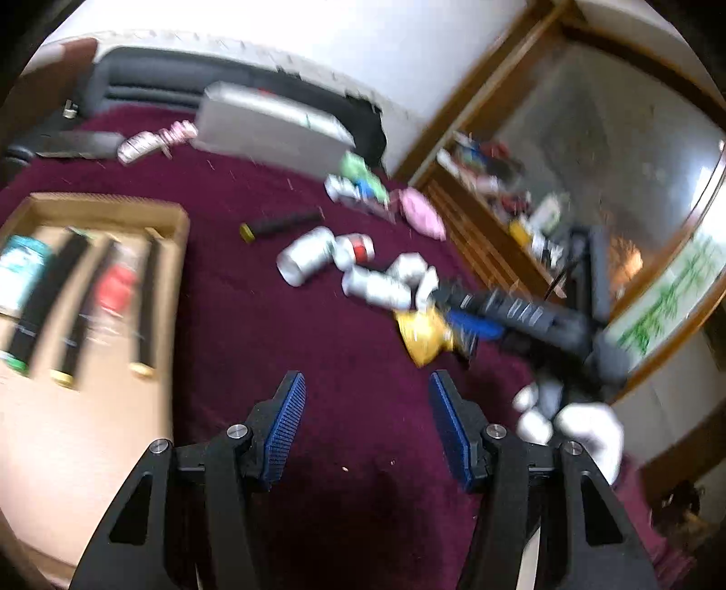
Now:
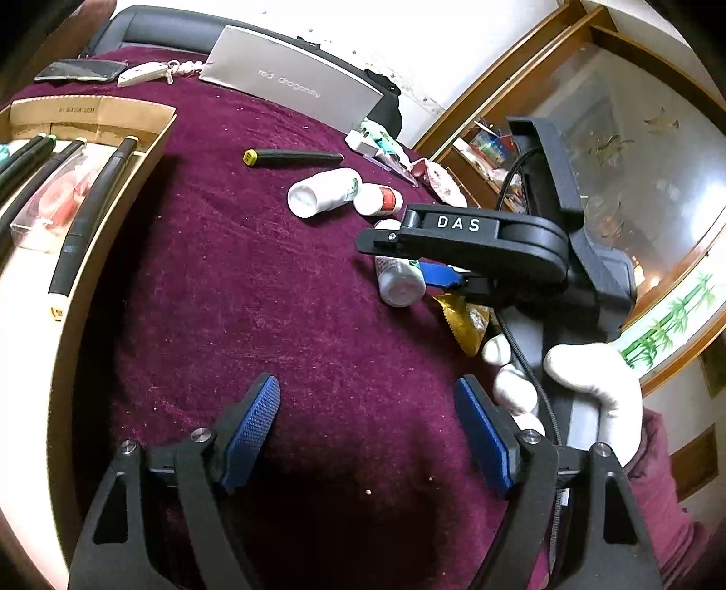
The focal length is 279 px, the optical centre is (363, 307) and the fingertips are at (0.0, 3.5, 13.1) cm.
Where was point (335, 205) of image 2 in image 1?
[317, 269]
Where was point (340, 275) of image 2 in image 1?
[326, 326]
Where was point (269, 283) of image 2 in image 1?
[276, 339]
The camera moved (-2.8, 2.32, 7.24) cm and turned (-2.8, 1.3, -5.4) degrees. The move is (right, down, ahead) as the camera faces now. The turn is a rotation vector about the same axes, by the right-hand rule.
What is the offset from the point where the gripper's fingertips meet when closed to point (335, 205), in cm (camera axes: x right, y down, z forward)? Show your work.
Match in image 1: (317, 269)
Lens distortion: too large to triangulate
Estimated depth ≈ 22.7 cm
Right of the camera ≈ -2.4 cm
Down from the camera ≈ -8.8 cm
Offset = (right, down, depth) - fingertips = (-2.4, -8.8, 22.7) - (0.0, 3.5, 13.1) = (-2.4, -12.3, 9.6) cm
Between the fingers? no
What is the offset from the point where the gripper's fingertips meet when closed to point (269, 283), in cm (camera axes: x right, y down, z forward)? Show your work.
Match in image 1: (276, 339)
Lens distortion: too large to triangulate
Estimated depth ≈ 15.6 cm
Right of the camera ≈ -5.5 cm
Down from the camera ≈ -1.4 cm
Offset = (right, down, depth) - fingertips = (-5.5, -1.4, 15.6) - (0.0, 3.5, 13.1) = (-5.5, -4.9, 2.5) cm
Between the fingers? no
